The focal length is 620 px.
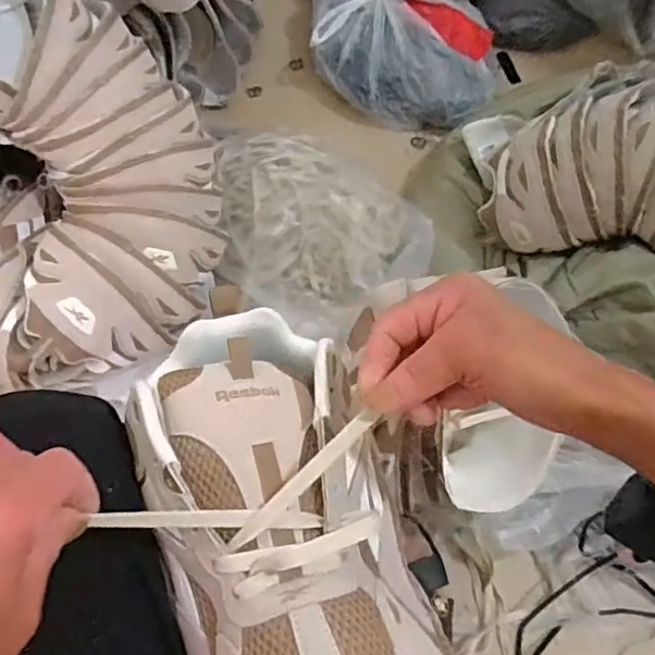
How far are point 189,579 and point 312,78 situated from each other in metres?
0.777

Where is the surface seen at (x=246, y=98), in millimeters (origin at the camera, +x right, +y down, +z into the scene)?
(-117, -330, 874)

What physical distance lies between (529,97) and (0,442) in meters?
0.767

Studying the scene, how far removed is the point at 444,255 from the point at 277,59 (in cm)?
42.5

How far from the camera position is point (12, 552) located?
199 mm

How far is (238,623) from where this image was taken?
0.882 ft

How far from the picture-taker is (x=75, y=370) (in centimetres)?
65.7

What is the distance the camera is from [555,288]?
68.1 centimetres

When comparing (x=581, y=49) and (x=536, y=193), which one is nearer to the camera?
(x=536, y=193)

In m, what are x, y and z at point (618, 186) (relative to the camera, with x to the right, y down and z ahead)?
(0.291, -0.141, 0.623)

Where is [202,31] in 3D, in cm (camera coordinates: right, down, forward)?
(-17.5, -41.7, 84.9)

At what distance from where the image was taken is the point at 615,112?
24.28 inches

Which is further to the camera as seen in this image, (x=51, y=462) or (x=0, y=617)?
(x=51, y=462)

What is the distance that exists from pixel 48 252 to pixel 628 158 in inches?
22.24

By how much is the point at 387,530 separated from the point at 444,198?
0.506 meters

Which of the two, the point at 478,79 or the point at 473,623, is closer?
the point at 473,623

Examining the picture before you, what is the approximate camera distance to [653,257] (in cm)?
66.0

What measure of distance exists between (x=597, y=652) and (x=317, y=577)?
19.68 inches

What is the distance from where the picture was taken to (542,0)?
897 mm

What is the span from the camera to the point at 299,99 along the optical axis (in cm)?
89.1

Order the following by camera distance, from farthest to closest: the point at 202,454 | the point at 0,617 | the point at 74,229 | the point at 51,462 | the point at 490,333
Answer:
the point at 74,229
the point at 202,454
the point at 490,333
the point at 51,462
the point at 0,617

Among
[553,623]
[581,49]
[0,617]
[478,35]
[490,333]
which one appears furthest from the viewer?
[581,49]

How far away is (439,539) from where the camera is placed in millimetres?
666
